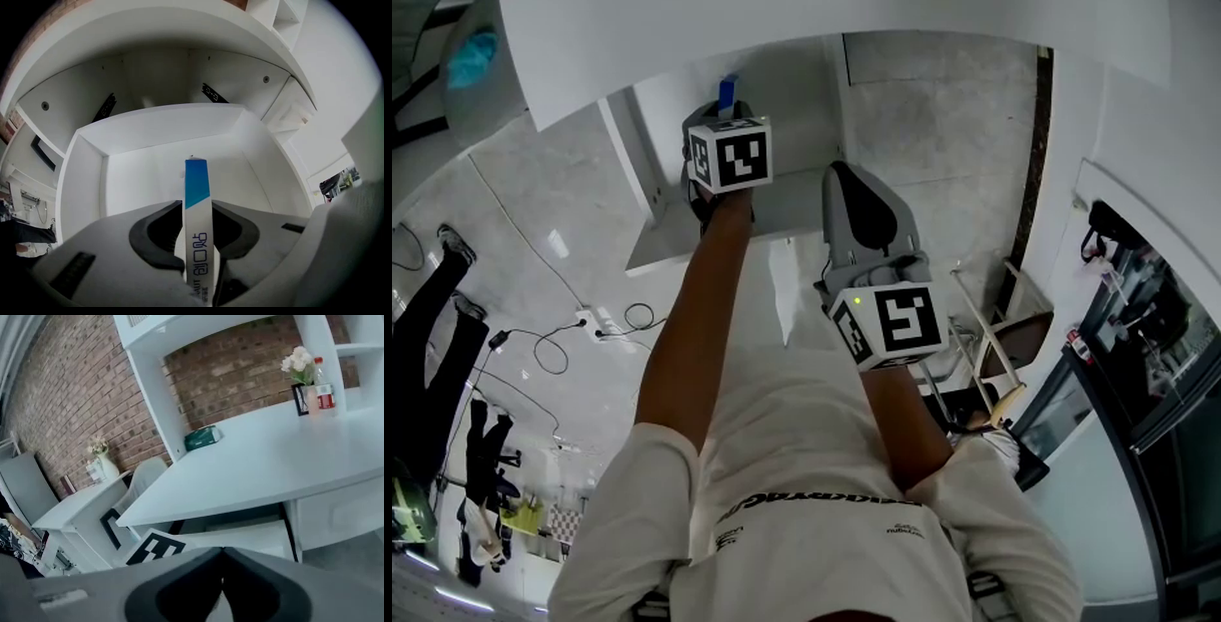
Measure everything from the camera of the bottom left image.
Input: So how far away from us is the bottle at (325, 397) in this picture?
Output: 0.378 m
Input: Along the camera's viewing axis, how much farther is the spot at pixel (242, 328) than the white desk at (302, 450)?
Output: 0.290 m
Input: Now find how far the spot at pixel (242, 328) is from the white desk at (302, 450).
Output: 0.733 m
Input: Which one is more distant from the lens: the spot at pixel (209, 485) or the spot at pixel (339, 360)?
Output: The spot at pixel (339, 360)
Input: how far away is the spot at pixel (273, 400) from the camera in this shot
Output: 0.680 m
